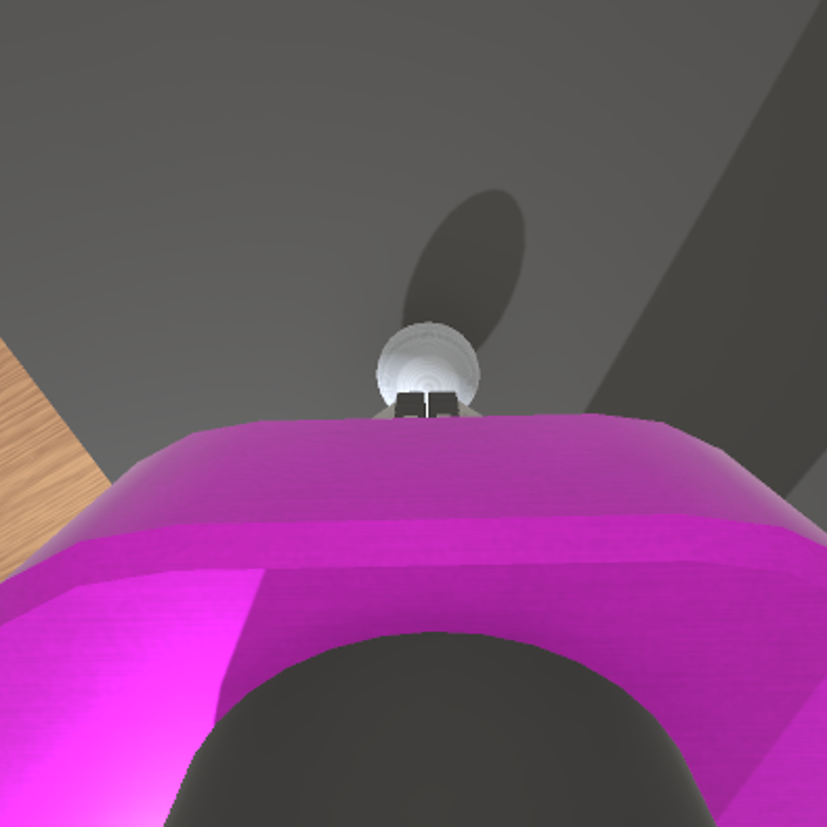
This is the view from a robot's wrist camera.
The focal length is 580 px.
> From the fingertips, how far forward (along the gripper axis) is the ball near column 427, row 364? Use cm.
Around 4.3 cm to go.
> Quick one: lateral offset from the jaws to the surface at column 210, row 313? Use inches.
Estimate: 3.5 in to the left.
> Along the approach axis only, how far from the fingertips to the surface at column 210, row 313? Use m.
About 0.082 m along the axis.
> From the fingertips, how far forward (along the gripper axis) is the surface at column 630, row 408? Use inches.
I'd say 3.1 in.
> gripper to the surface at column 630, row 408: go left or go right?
Right, no doubt.
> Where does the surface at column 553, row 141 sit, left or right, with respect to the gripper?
Right, as far as I can tell.
